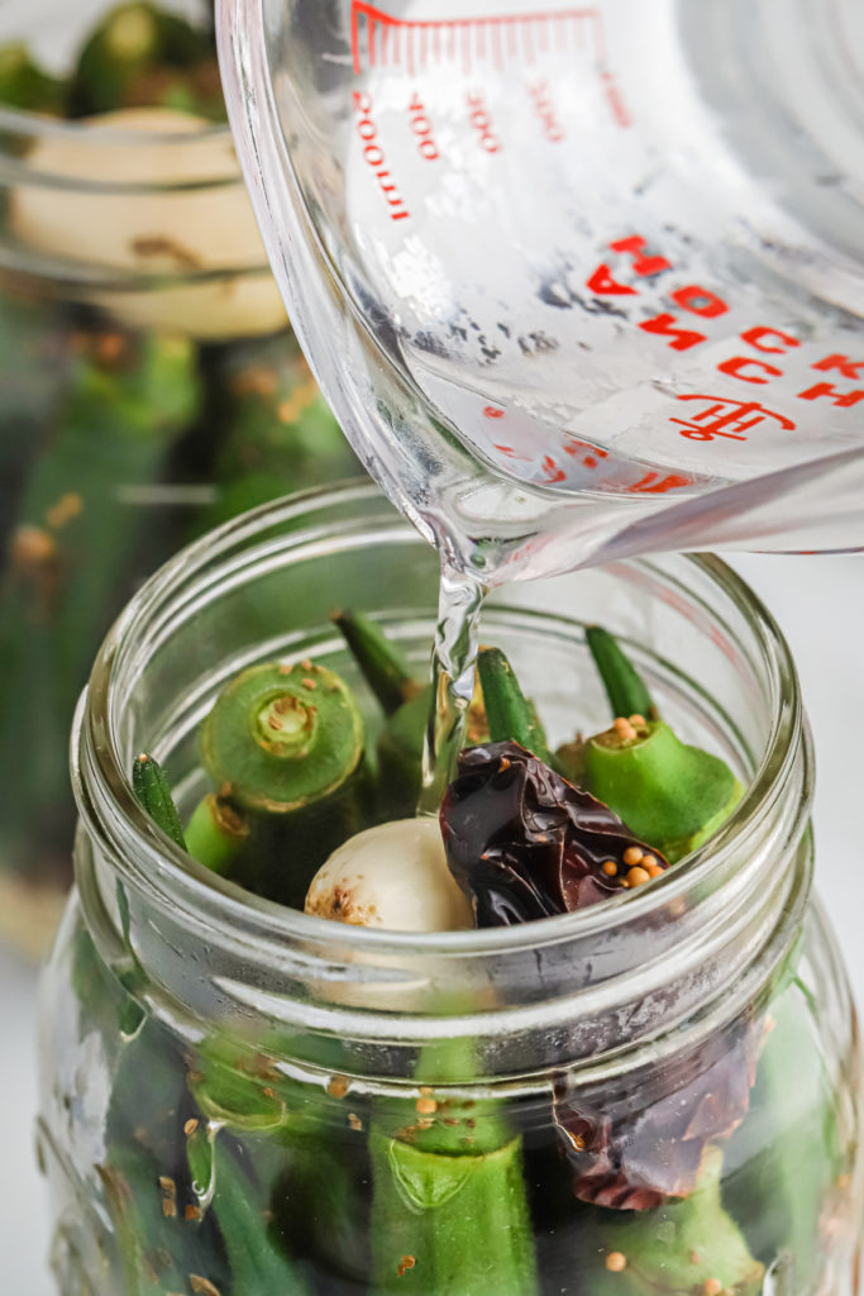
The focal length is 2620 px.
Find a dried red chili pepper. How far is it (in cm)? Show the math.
Location: (534, 841)
Edges: (445, 796), (638, 884)
Apparent size = sqrt((638 - 445)**2 + (884 - 796)**2) = 212 px
True size ~ 2.0 cm
Distance = focal length * true size / apparent size = 2620 * 2.0 / 212 = 24.7 cm
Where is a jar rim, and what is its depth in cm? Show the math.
Location: (295, 924)
Edges: (72, 768), (808, 800)
Apparent size = sqrt((808 - 72)**2 + (800 - 768)**2) = 737 px
True size ~ 7.0 cm
Distance = focal length * true size / apparent size = 2620 * 7.0 / 737 = 24.9 cm
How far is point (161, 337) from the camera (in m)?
0.35
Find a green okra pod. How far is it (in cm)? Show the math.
Location: (289, 770)
Edges: (283, 666), (294, 905)
Apparent size = sqrt((294 - 283)**2 + (905 - 666)**2) = 239 px
True size ~ 2.5 cm
Distance = focal length * true size / apparent size = 2620 * 2.5 / 239 = 27.4 cm
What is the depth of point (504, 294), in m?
0.23
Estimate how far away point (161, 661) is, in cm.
28.6
